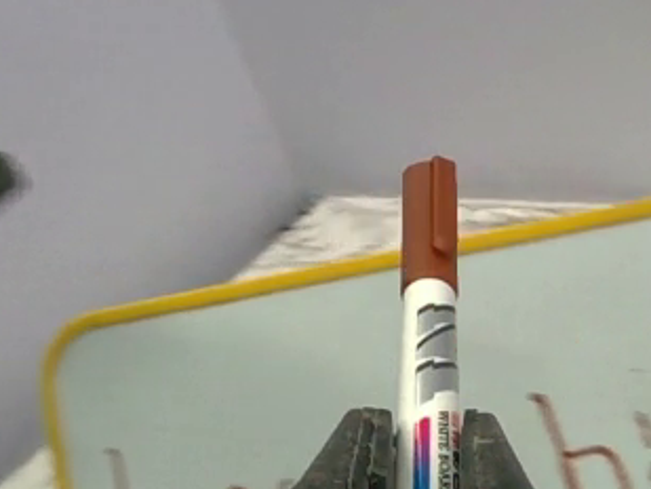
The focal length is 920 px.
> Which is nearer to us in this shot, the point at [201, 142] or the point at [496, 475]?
The point at [496, 475].
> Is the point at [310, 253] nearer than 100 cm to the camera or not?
Yes.
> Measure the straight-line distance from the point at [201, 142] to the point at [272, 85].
9.3 cm.
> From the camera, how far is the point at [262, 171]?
97.0 cm.
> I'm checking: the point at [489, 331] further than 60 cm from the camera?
No.
